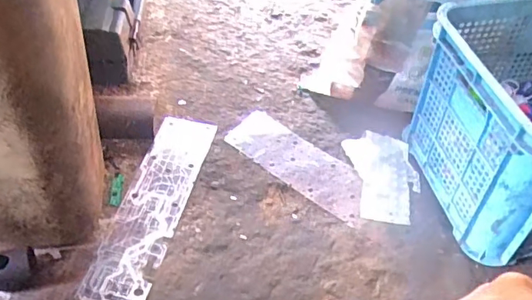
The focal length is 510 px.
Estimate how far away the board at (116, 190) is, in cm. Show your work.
Edge pixels: (119, 173), (114, 206)
True size ≈ 6.4 cm
Apparent size = √((119 − 114)² + (206 − 173)²) = 33 px
Distance from the camera = focal length × true size / apparent size = 510 × 6.4 / 33 = 98.9 cm
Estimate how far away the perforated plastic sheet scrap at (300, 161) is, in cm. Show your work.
Edge pixels: (228, 133), (360, 219)
True size ≈ 31.6 cm
Apparent size = √((360 − 228)² + (219 − 133)²) = 158 px
Distance from the camera = focal length × true size / apparent size = 510 × 31.6 / 158 = 102.0 cm
